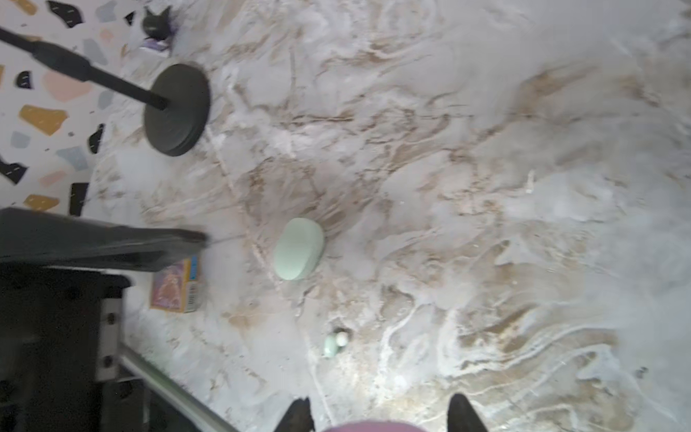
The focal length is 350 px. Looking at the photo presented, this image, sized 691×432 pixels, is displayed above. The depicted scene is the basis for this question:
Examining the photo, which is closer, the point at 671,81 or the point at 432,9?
the point at 671,81

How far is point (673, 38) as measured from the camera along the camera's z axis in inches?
9.05

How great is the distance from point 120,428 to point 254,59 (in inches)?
14.98

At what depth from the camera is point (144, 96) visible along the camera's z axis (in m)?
0.45

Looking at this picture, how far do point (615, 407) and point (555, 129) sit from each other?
19.4cm

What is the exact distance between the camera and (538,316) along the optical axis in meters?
0.25

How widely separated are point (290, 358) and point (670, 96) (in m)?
0.39

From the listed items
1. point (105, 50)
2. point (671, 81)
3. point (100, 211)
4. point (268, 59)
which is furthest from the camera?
point (105, 50)

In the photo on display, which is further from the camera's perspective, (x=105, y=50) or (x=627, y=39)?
(x=105, y=50)

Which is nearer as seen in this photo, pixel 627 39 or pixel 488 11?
pixel 627 39

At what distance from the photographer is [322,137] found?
375 mm

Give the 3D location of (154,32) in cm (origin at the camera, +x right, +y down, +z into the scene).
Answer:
(-25.7, -23.4, 50.4)

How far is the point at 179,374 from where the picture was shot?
1.442 ft

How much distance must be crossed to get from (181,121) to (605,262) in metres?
0.48

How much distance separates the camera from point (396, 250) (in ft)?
1.05

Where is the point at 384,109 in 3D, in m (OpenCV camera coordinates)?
(0.040, -0.098, 0.342)

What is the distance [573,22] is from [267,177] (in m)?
0.32

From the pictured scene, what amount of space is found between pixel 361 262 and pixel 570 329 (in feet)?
0.59

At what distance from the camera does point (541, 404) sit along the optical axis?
0.25 meters

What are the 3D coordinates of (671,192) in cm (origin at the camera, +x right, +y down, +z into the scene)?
(22.8, -1.5, 22.1)

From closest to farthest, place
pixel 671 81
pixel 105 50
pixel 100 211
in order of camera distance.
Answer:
1. pixel 671 81
2. pixel 100 211
3. pixel 105 50

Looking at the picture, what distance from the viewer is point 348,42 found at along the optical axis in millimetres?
373

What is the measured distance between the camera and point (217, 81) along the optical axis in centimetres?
46.7
